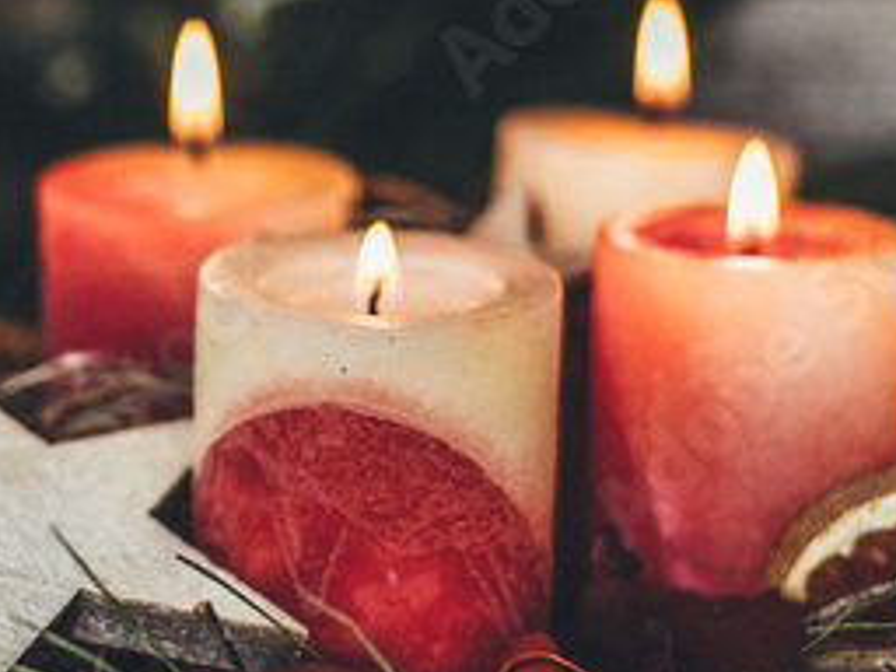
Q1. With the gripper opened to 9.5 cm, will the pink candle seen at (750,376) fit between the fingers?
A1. yes

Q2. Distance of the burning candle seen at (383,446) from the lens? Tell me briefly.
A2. The burning candle seen at (383,446) sits 48.2 cm from the camera.

